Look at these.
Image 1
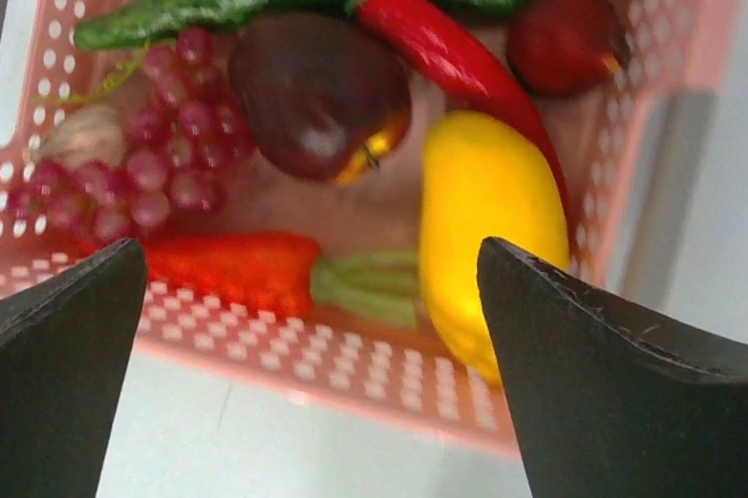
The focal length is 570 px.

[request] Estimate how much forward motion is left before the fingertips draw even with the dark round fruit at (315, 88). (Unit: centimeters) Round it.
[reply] 10
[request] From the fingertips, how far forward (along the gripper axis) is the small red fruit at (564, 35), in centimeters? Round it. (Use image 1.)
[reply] 11
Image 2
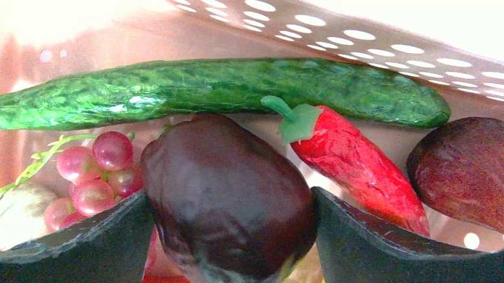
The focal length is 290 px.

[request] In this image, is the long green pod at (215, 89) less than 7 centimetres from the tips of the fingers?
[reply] yes
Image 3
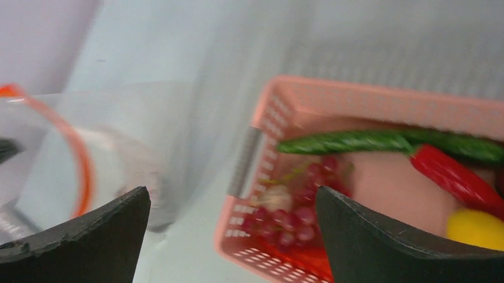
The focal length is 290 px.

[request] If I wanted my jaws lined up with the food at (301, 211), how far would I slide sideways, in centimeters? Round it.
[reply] 7 to the right
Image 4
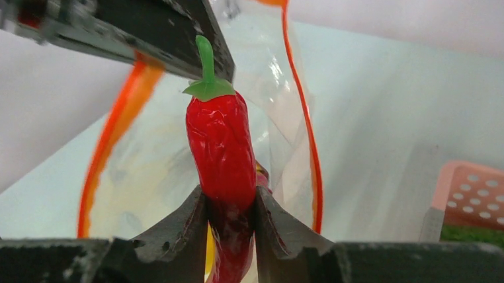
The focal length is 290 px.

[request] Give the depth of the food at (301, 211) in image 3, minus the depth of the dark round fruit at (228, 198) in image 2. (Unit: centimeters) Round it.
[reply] 20
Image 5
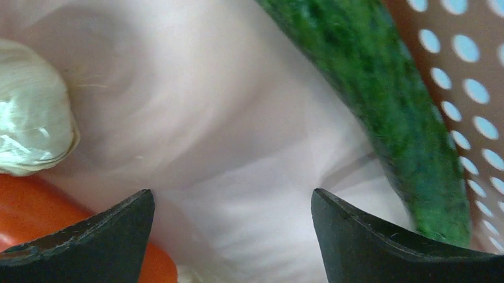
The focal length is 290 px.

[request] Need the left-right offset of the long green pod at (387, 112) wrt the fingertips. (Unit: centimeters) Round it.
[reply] 5 to the right
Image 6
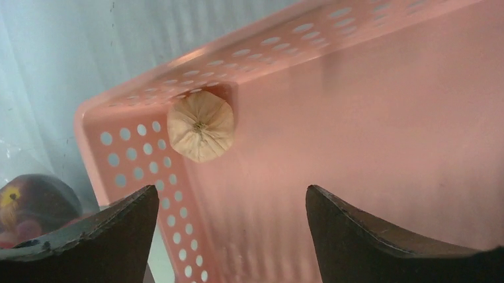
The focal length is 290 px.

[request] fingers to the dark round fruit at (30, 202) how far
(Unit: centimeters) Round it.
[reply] 22
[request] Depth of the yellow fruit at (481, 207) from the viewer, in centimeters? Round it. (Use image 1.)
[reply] 23
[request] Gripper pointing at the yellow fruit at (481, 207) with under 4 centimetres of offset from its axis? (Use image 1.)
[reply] no
